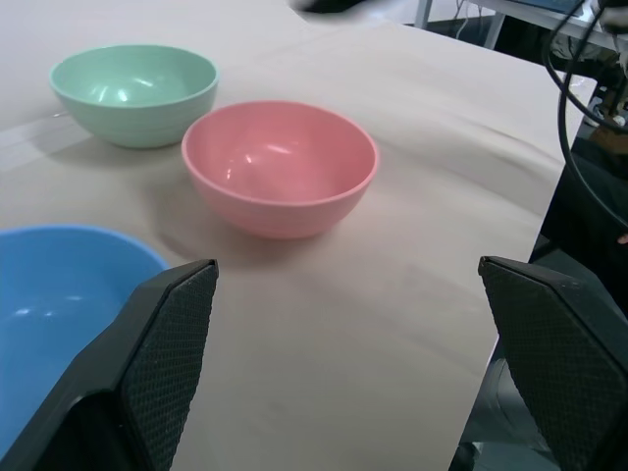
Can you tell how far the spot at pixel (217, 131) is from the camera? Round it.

0.29 m.

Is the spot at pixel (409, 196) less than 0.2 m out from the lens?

No.

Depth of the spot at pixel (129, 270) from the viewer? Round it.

0.18 m.

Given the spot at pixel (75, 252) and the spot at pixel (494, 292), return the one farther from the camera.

The spot at pixel (75, 252).

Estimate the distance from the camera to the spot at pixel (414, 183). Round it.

0.34 m.

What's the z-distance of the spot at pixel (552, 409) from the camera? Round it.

0.07 m.

